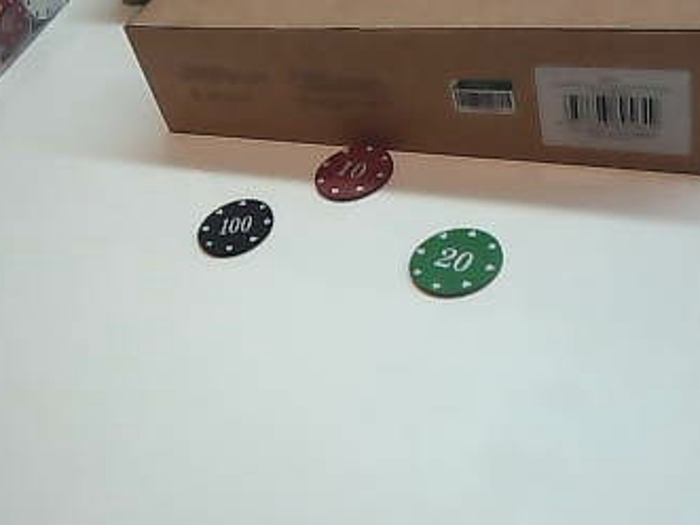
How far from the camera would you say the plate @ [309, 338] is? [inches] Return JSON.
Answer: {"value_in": null}
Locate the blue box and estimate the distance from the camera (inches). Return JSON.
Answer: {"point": null, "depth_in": null}
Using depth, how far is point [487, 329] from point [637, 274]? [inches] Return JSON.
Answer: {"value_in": 2.4}
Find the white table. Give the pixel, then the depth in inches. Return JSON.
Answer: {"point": [580, 498], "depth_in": 12.5}
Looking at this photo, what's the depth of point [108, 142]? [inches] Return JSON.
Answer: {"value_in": 21.6}
